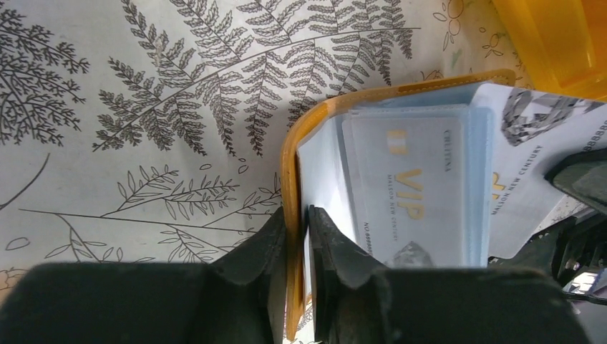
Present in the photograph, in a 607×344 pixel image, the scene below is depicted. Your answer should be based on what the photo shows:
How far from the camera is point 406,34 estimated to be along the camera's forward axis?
0.533 ft

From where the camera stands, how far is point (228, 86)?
129 millimetres

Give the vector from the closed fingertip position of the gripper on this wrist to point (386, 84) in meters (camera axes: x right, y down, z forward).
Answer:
(0.046, -0.068, 0.016)

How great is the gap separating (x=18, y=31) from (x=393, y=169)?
14.6cm

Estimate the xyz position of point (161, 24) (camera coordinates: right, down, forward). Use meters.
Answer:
(-0.053, -0.055, 0.112)

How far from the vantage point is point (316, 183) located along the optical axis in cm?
14.1

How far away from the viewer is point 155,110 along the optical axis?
0.119 metres

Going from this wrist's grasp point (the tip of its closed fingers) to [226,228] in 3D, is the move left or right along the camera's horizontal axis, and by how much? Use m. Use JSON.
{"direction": "left", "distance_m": 0.035}

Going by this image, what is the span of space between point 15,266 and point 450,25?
0.233m

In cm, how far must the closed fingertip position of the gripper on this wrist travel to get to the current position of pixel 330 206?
1.7

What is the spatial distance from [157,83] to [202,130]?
0.024 meters

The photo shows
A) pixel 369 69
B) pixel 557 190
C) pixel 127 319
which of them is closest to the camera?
pixel 127 319

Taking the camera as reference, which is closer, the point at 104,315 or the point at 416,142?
the point at 104,315

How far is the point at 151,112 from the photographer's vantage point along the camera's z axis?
0.118 metres

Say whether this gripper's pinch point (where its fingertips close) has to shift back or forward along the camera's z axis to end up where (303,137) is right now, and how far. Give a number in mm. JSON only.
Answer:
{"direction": "back", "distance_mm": 18}

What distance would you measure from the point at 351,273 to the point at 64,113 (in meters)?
0.110

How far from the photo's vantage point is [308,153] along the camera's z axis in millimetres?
132

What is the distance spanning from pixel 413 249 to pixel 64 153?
0.518 feet

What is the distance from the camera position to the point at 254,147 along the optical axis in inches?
5.59

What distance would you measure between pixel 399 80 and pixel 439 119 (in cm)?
5.6

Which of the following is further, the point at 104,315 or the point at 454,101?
the point at 454,101

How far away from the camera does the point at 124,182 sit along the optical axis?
0.398 ft

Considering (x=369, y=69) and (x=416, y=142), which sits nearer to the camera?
(x=416, y=142)

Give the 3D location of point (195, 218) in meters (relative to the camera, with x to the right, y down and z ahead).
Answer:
(-0.050, 0.019, 0.138)

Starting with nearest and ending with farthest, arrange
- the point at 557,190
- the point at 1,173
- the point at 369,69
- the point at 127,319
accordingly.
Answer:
the point at 127,319 < the point at 1,173 < the point at 557,190 < the point at 369,69

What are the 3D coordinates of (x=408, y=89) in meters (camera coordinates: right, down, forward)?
(0.055, -0.046, 0.164)

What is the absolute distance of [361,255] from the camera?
0.283ft
